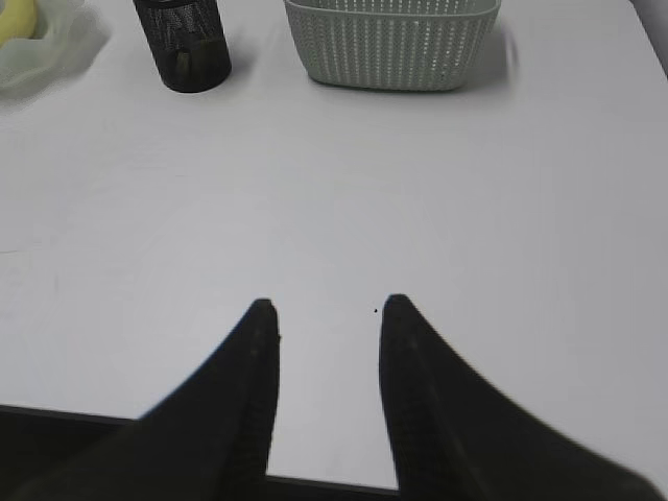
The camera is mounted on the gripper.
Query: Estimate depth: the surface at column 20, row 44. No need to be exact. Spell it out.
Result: fifty-two centimetres
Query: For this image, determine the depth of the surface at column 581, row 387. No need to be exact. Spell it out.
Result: thirty-three centimetres
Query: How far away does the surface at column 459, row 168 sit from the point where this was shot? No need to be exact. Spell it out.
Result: forty-five centimetres
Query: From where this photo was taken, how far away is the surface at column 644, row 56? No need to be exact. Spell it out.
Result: fifty-three centimetres
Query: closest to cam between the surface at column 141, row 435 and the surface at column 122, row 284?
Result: the surface at column 141, row 435
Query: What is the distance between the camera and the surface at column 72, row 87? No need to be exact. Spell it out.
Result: fifty-four centimetres
